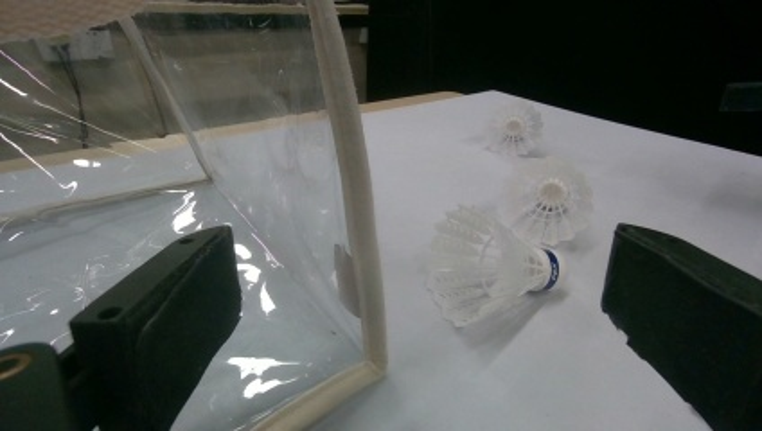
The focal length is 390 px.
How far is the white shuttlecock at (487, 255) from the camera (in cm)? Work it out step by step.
Physical size ≈ 6.2 cm
Edges: (427, 286), (520, 239)
Apparent size = sqrt((520 - 427)^2 + (286 - 239)^2) = 104 px
Depth = focal length * physical size / apparent size = 390 * 6.2 / 104 = 23.2 cm
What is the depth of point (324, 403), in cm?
15.8
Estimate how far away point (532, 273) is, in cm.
21.8
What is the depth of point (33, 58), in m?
1.051
